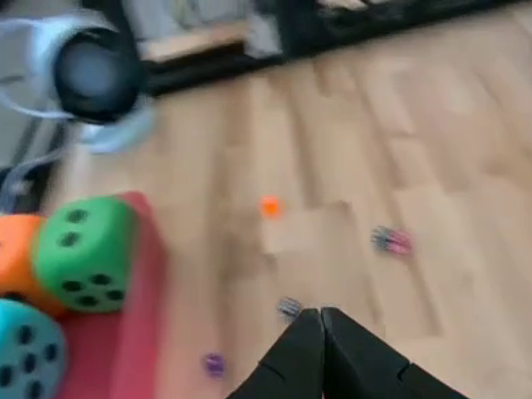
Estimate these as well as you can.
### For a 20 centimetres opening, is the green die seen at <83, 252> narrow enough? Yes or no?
Yes

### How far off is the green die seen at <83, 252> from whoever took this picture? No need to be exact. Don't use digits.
Thirty-five centimetres

